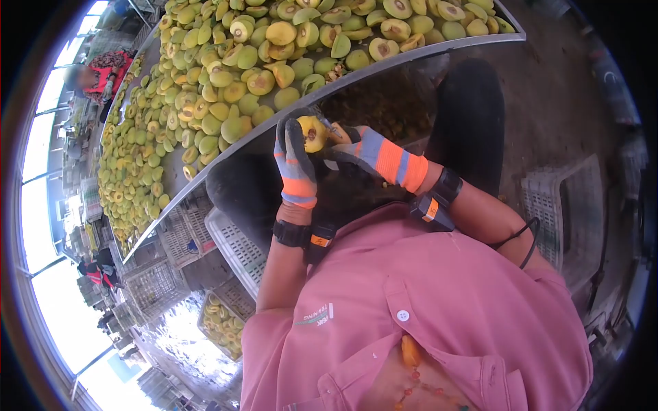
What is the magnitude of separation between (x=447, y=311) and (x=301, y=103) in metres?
0.398

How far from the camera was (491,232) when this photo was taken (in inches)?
9.48

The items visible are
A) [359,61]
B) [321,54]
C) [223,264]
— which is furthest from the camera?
[223,264]

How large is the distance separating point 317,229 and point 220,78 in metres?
0.416

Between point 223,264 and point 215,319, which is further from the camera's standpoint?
point 223,264

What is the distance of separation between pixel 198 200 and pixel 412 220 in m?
0.968

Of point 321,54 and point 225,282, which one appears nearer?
point 321,54

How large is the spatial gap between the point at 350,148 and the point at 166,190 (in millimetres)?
796

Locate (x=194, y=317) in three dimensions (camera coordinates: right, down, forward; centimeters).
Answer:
(-138.1, 98.8, 157.8)

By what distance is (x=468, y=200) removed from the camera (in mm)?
252

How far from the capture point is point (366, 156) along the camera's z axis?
0.264 meters

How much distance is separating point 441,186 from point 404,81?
0.489 metres

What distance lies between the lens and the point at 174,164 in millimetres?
571

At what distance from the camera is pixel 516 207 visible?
0.705 m

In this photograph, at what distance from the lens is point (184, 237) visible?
3.502ft

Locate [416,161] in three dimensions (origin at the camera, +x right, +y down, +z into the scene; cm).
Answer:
(11.0, -7.5, 26.0)

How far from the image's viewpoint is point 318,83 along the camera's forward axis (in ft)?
1.177

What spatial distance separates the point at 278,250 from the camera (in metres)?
0.340

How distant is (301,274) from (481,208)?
0.311 metres

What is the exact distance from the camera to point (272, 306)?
1.105 ft

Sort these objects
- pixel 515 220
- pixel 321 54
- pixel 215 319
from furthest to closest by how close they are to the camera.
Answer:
1. pixel 215 319
2. pixel 321 54
3. pixel 515 220

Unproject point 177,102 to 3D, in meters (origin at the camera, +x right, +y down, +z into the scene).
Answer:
(-0.471, -0.346, 0.431)
